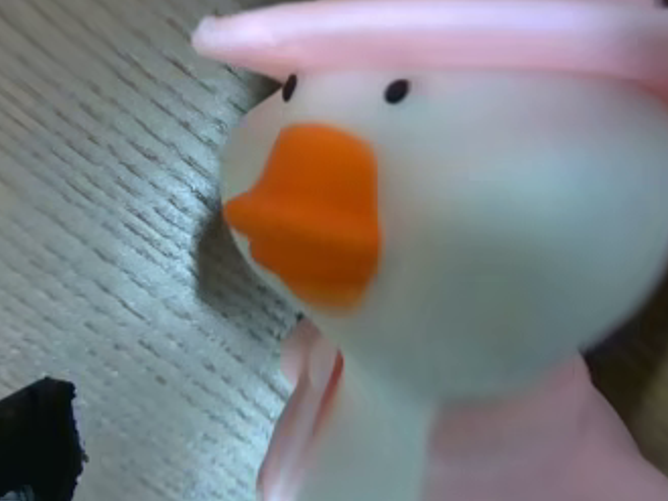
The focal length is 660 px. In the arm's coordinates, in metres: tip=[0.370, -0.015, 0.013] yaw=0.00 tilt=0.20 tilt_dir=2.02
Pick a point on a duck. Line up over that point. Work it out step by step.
Duck: pixel (488, 132)
Spot straight below the gripper: (377, 419)
Offset right in the picture ≈ 0.012 m
Offset up in the picture ≈ 0.047 m
Picture right, in the arm's axes = (cos(yaw), sin(yaw)) = (cos(0.00), sin(0.00)) = (1.000, 0.000)
Picture up, in the arm's axes = (-sin(yaw), cos(yaw)) = (0.000, 1.000)
Move = offset right × picture right + offset up × picture up = 0.012 × (1.000, 0.000) + 0.047 × (0.000, 1.000) = (0.012, 0.047) m
Goal = tip + move = (0.370, -0.015) + (0.012, 0.047) = (0.382, 0.032) m
Distance to move = √(0.012² + 0.047²) = 0.049 m
Lined up already (within 0.02 m)? 0.049 ≥ 0.02, so no
